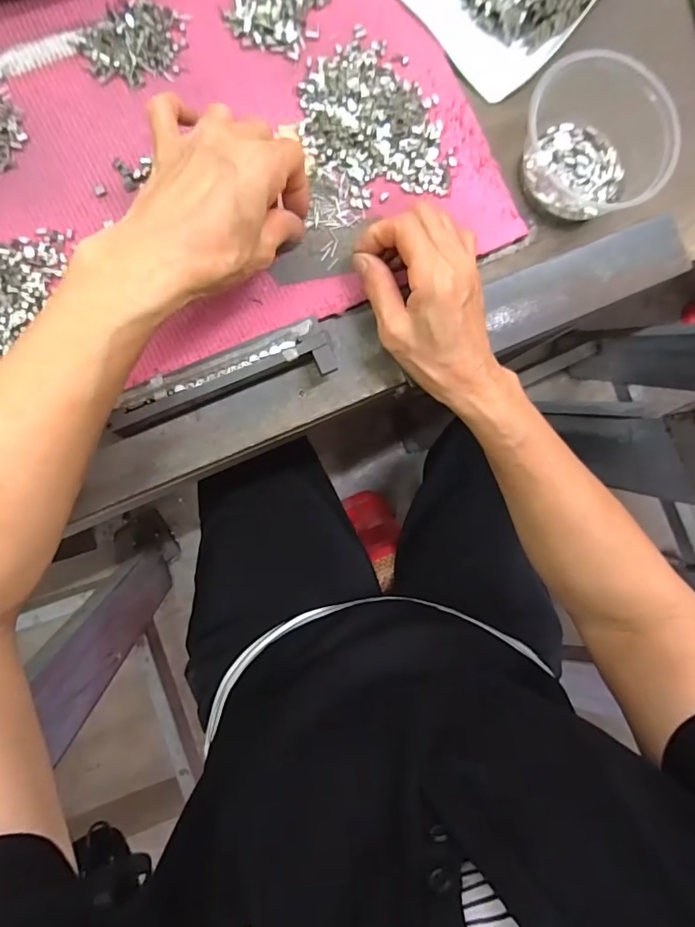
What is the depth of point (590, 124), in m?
0.312
